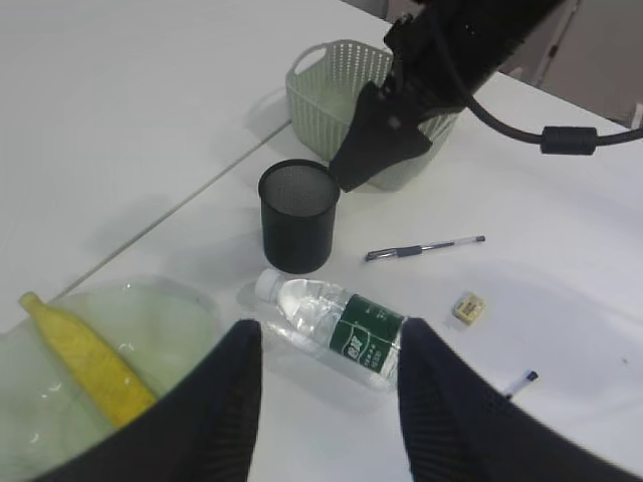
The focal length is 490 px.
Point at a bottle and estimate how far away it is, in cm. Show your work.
Position in the image: (340, 320)
Endpoints: (319, 346), (345, 290)
Apparent span = √((345 − 319)² + (346 − 290)²) = 62 px
Real span ≈ 6.0 cm
Distance from the camera = focal length × real span / apparent span = 490 × 6.0 / 62 = 47.4 cm
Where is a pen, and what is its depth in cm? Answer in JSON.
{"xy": [412, 250], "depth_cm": 58.3}
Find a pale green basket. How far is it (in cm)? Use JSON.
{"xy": [325, 90], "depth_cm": 72.2}
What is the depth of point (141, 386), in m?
0.439
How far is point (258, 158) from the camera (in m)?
0.667
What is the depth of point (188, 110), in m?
0.717
